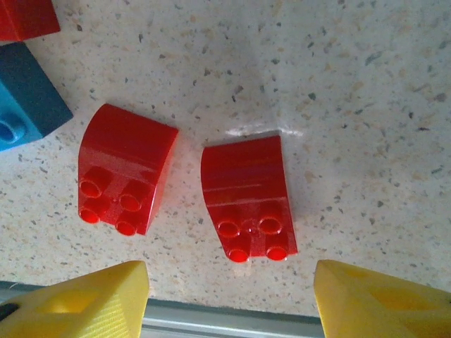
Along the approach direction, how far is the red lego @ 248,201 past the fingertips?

Still 1.9 centimeters.

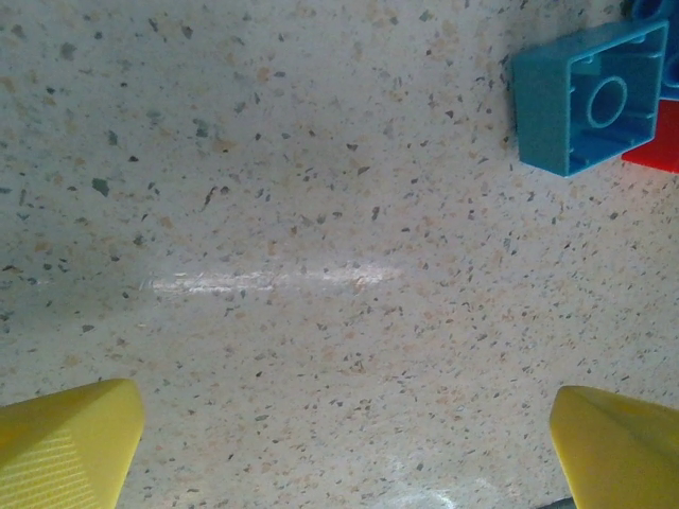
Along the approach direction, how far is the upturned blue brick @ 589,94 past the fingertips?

Still 4.8 centimeters.

